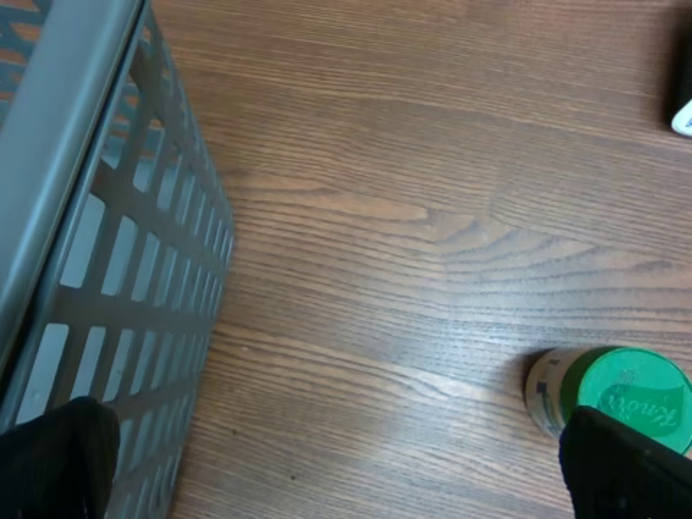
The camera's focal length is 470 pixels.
To center the grey plastic lattice basket located at (51,231) on the gripper's axis, what sideways and vertical motion is required?
(A) left: 50 millimeters, down: 40 millimeters
(B) right: 50 millimeters, up: 40 millimeters
(C) right: 50 millimeters, down: 40 millimeters
(D) left: 50 millimeters, up: 40 millimeters
=> (D) left: 50 millimeters, up: 40 millimeters
What is the forward (approach-axis) distance from the jaw tips to the grey plastic lattice basket located at (51,231), in mm?
=> 7 millimeters.
